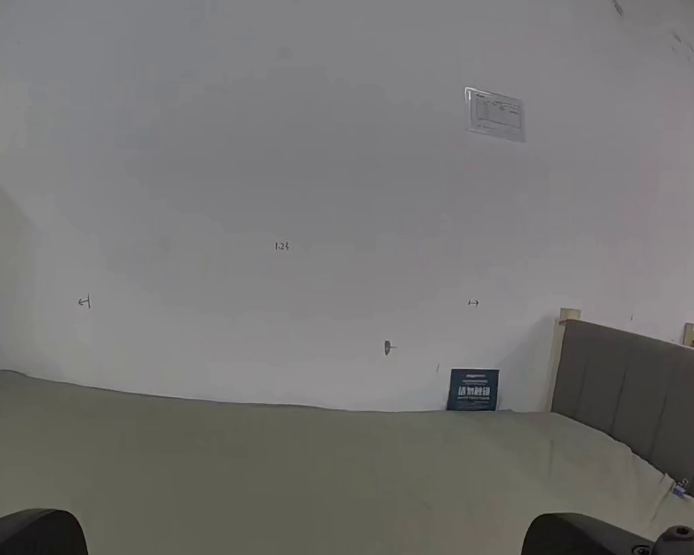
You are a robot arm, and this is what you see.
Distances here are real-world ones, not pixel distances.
Between the spot at pixel x=20, y=225 and the spot at pixel x=257, y=37, the distance is 1027 millimeters.
The spot at pixel x=14, y=350 has a depth from the camera of 1013 millimeters.
Looking at the spot at pixel x=519, y=62 and the spot at pixel x=20, y=225, what sits nearer the lens is the spot at pixel x=20, y=225.
Seen from the camera, the spot at pixel x=459, y=137 lies at a depth of 1179 millimeters.
The spot at pixel x=435, y=34 is at a depth of 1165 millimeters.
